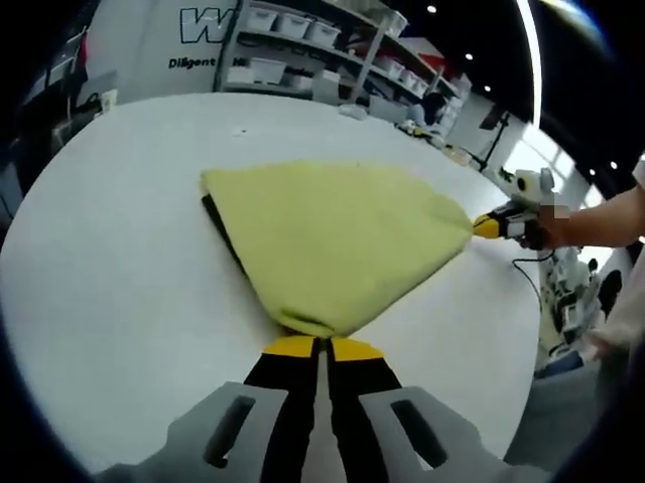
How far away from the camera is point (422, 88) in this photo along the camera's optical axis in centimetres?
250.1

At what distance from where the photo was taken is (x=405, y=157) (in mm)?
563

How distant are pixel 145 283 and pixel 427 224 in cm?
31.2

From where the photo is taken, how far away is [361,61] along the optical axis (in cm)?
174.3

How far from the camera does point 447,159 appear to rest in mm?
992

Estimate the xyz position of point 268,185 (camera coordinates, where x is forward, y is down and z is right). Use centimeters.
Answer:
(20.7, -5.6, -5.9)

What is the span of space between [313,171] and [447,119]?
16.432ft

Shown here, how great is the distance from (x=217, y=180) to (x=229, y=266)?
10.0cm

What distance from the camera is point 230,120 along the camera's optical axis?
37.8 centimetres

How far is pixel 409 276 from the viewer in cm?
18.2

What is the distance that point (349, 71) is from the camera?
7.706 feet

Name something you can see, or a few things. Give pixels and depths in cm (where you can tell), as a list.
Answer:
- white table (111,262)
- thin dark strip (224,233): 16.1 cm
- yellow garment (338,236): 18.4 cm

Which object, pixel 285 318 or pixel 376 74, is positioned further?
pixel 376 74

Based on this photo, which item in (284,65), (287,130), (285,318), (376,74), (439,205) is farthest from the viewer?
(376,74)

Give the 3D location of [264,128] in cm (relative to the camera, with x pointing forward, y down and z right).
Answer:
(38.4, -23.2, -12.8)

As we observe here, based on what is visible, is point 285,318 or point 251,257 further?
point 251,257

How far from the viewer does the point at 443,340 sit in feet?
0.489

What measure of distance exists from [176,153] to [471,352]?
422mm
